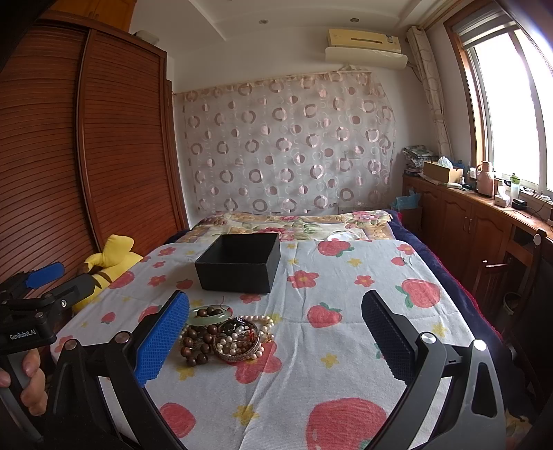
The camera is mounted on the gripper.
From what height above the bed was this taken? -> The camera is at 21.9 cm.
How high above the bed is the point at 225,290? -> Its height is 0.0 cm.
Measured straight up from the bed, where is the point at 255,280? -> It's 2.8 cm up.
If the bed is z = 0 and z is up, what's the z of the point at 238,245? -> It's 3.3 cm up.
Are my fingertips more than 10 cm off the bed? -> Yep.
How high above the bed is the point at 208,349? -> Its height is 1.5 cm.
